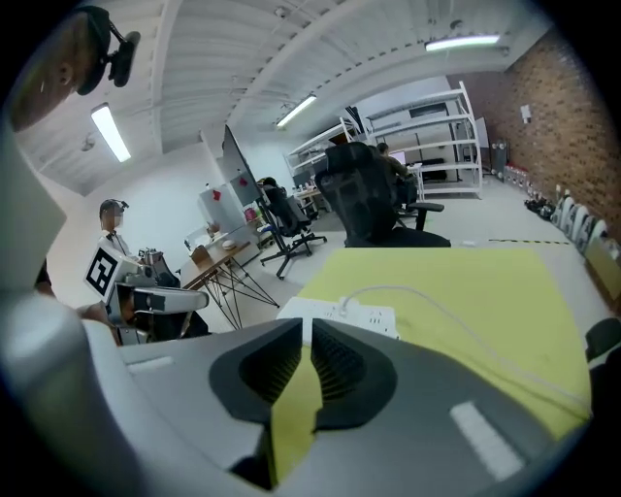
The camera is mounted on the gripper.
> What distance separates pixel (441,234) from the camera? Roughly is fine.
1.4m
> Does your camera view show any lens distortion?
Yes, strong fisheye distortion with dark corners
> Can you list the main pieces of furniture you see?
Office chairs, tables, metal shelving
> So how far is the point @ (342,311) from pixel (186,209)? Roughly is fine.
3.1m
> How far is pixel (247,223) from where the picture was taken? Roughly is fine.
2.6m
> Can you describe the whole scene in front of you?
My gripper jaws are over a yellow tabletop that has a white power strip and a white cable on it. Beyond it is a large workshop or office with black office chairs, a wooden-topped table, white metal shelves and a brick wall on the right. A few people are around the room, and long lights hang from the pale ceiling.
